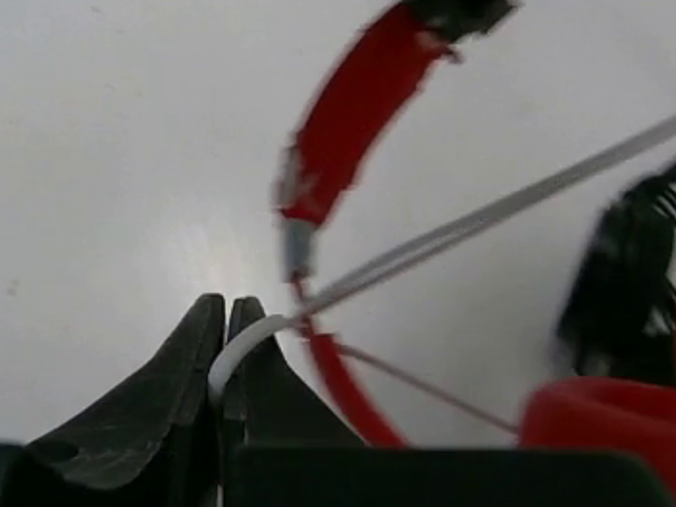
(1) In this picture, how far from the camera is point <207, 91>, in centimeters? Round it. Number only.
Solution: 43
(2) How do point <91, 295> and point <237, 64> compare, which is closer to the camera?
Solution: point <91, 295>
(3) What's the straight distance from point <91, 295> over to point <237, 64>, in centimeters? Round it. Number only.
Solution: 16
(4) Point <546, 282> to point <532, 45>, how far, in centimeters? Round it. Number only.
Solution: 15
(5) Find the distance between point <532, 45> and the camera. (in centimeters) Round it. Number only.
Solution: 46
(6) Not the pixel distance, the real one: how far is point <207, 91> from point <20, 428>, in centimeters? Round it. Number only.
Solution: 21
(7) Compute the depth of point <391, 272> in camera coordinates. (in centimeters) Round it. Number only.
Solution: 38
